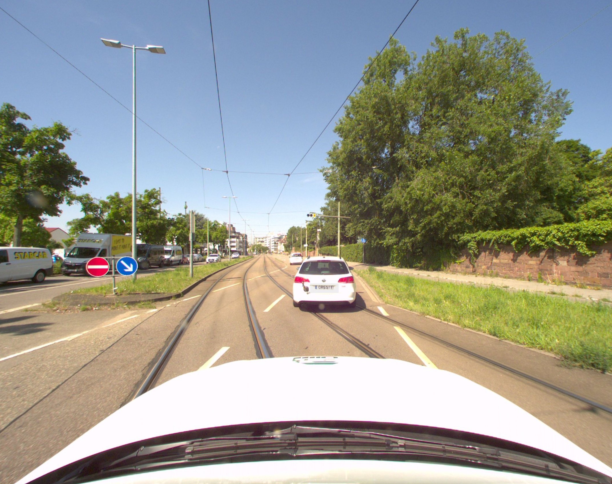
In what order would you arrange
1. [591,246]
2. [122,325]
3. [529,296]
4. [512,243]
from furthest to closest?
[512,243]
[591,246]
[529,296]
[122,325]

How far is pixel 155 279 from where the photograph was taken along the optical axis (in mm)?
13664

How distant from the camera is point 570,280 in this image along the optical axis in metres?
11.2

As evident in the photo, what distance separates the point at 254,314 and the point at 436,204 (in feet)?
48.8

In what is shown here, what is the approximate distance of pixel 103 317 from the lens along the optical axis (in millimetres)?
6759

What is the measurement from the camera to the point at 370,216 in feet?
97.0

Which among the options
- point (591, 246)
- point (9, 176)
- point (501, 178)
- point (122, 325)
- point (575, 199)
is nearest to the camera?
point (122, 325)

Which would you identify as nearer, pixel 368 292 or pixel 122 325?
pixel 122 325

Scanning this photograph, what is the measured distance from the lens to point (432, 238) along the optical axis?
1900 cm

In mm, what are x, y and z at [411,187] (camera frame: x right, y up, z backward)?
(6973, 3548, -18423)

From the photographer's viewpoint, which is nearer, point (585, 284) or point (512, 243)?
point (585, 284)

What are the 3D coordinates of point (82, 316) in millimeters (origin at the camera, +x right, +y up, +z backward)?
(-5523, -1819, -6957)

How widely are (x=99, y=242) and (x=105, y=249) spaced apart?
1.99ft

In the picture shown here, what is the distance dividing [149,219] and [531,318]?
38.3 m

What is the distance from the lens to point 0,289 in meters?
13.1

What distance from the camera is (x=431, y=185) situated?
18.0 meters

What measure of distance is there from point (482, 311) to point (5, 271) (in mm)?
19669

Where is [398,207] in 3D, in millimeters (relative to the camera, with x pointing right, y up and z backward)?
(7110, 2625, -21394)

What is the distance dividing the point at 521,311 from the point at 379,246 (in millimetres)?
18829

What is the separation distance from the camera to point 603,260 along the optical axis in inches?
400

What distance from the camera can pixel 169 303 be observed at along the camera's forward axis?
345 inches

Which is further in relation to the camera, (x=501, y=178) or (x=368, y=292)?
(x=501, y=178)

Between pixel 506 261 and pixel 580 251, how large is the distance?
3.55 metres
